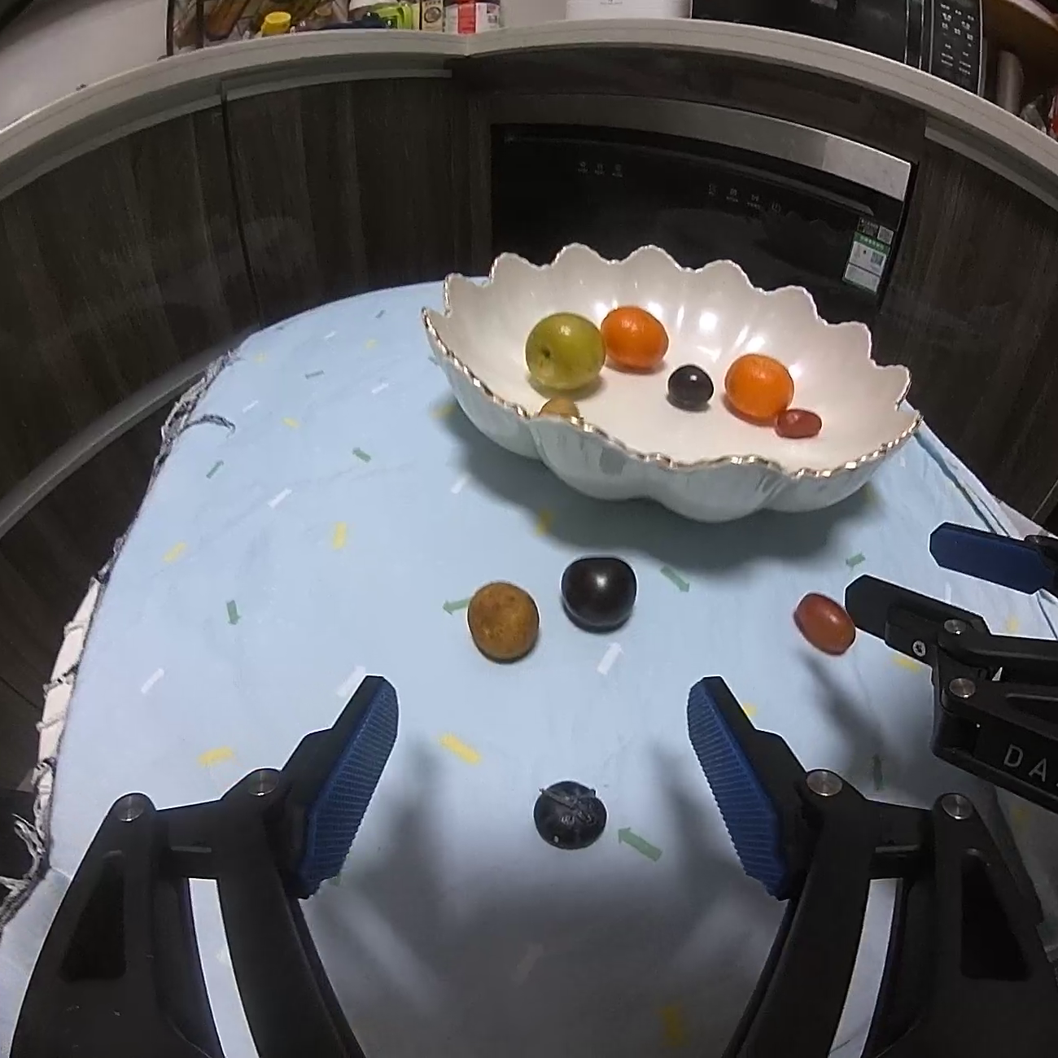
In this image, is the tan-brown round fruit seen at [500, 615] narrower than 5 cm? Return JSON.
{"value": true}

The brown fruit seen at [821, 618] — depth, in centimeters? Return JSON.
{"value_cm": 18.0}

How long would a straight line from the tan-brown round fruit seen at [500, 615] to the white scalloped bowl seen at [708, 465] be, in centimeters? Return JSON.
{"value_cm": 8.8}

